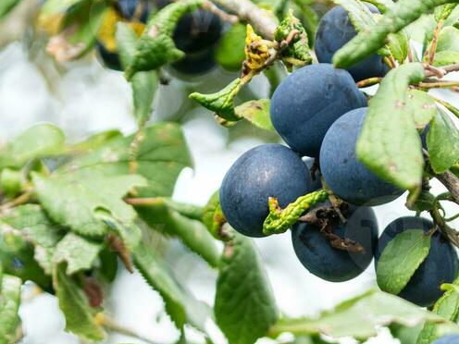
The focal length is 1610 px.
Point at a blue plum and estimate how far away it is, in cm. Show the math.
Pixel: (350, 166)
Opposite edges: (334, 121), (368, 203)
Size in pixels = sqrt((368 - 334)**2 + (203 - 121)**2) = 89 px
Actual size ~ 2.3 cm
Distance from the camera = focal length * actual size / size in pixels = 1610 * 2.3 / 89 = 41.6 cm
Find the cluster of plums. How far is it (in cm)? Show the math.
Pixel: (334, 162)
Opposite edges: (292, 73), (409, 301)
Size in pixels = sqrt((409 - 292)**2 + (301 - 73)**2) = 256 px
Actual size ~ 6.9 cm
Distance from the camera = focal length * actual size / size in pixels = 1610 * 6.9 / 256 = 43.4 cm
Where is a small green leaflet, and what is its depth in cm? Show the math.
Pixel: (360, 317)
Opposite edges: (271, 328), (438, 315)
Size in pixels = sqrt((438 - 271)**2 + (328 - 315)**2) = 168 px
Actual size ~ 3.8 cm
Distance from the camera = focal length * actual size / size in pixels = 1610 * 3.8 / 168 = 36.4 cm
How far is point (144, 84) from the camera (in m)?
0.566
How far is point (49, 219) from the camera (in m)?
0.533
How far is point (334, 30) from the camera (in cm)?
46.3
